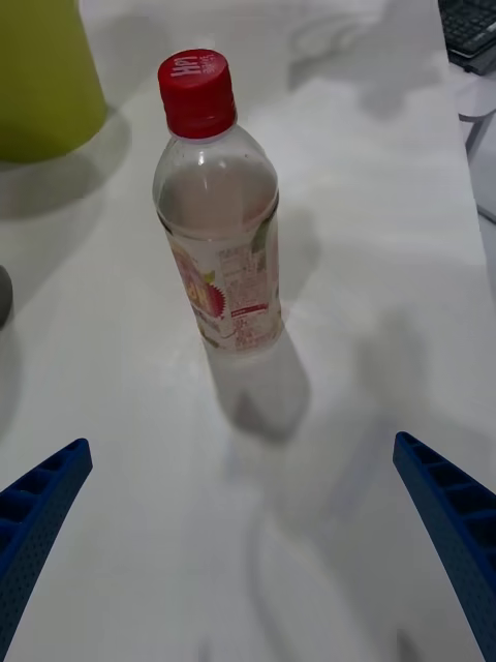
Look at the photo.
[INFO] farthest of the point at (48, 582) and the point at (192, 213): The point at (48, 582)
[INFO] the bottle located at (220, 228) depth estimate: 20.6 centimetres
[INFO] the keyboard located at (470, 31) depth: 80.2 centimetres
